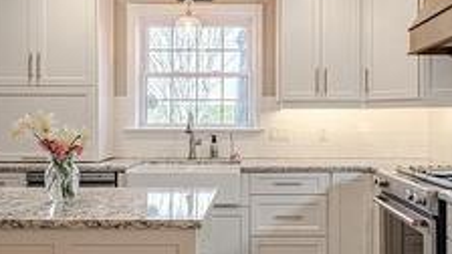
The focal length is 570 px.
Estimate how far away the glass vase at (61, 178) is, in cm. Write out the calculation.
Edge pixels: (61, 160), (61, 201)
True size: about 17.4 cm
Apparent size = 201 - 160 = 41 px
Depth = focal length * true size / apparent size = 570 * 17.4 / 41 = 241.9 cm
